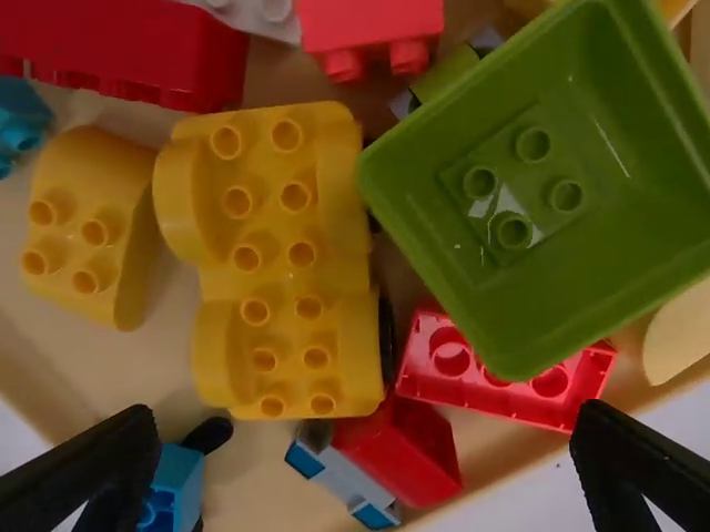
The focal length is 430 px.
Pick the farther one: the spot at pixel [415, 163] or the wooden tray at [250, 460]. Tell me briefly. the wooden tray at [250, 460]
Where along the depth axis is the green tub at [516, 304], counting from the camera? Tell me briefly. Around 113 millimeters.
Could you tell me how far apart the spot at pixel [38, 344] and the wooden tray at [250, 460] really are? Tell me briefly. Approximately 95 millimeters.
